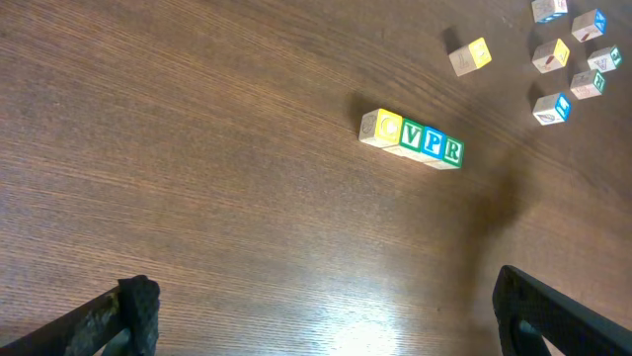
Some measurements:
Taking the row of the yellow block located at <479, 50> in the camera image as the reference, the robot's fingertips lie below it.
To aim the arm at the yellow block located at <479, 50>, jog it 19.7 cm right and 4.1 cm up.
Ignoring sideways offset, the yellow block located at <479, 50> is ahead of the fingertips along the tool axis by 34.4 cm.
